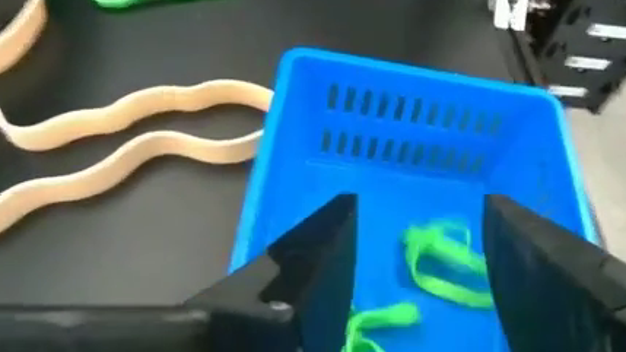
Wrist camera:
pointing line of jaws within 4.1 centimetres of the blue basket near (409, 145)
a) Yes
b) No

a

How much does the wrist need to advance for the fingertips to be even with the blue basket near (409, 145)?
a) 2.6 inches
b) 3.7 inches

b

